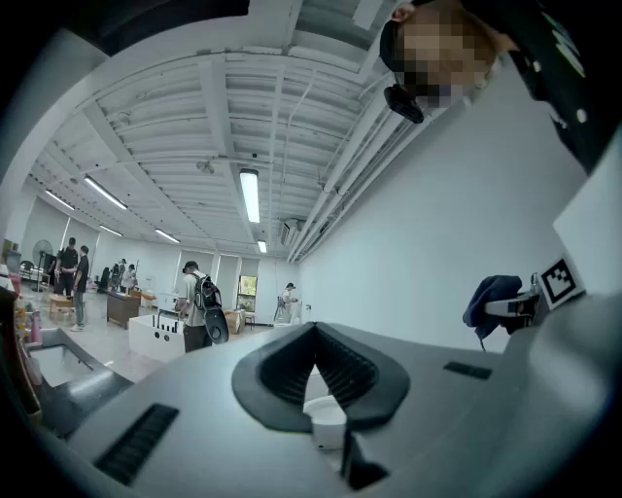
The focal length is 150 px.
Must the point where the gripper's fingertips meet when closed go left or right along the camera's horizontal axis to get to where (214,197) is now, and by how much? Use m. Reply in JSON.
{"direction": "left", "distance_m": 1.705}

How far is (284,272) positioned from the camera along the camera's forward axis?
4811mm

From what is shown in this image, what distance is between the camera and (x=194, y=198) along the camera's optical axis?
7.254ft

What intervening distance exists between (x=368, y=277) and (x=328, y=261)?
121.9cm

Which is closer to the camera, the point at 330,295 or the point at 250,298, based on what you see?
the point at 330,295

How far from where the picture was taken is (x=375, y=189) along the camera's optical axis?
1438mm

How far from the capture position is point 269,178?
1507mm

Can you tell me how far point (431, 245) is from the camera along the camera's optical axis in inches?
31.25

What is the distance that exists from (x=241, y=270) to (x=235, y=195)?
3.124 m

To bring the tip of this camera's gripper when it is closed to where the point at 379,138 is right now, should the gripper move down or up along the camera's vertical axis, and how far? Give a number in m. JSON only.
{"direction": "up", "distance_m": 0.871}

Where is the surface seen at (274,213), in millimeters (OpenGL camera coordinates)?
(-709, 732, -2760)

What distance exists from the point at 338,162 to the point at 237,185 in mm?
1367

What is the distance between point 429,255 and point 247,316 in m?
4.879

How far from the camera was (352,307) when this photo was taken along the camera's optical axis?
64.26 inches

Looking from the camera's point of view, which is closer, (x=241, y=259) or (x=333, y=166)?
(x=333, y=166)

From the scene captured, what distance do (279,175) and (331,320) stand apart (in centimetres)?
219.2

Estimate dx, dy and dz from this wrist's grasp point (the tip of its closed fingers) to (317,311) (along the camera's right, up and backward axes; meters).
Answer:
(0.115, -1.158, -2.706)

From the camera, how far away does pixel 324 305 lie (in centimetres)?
251.6

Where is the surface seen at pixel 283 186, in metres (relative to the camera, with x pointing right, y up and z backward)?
(-0.386, 0.902, -1.926)

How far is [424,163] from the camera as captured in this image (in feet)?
2.743

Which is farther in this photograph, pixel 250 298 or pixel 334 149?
pixel 250 298

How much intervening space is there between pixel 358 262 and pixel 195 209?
3290mm

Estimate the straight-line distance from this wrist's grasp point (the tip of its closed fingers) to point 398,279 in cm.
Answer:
115.5

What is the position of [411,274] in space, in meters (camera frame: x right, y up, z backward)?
(0.713, -0.168, -0.923)

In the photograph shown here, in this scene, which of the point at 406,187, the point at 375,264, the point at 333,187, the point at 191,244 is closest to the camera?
the point at 406,187

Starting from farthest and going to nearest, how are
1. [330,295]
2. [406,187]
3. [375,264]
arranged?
[330,295]
[375,264]
[406,187]

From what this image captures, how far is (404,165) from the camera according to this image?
1026 mm
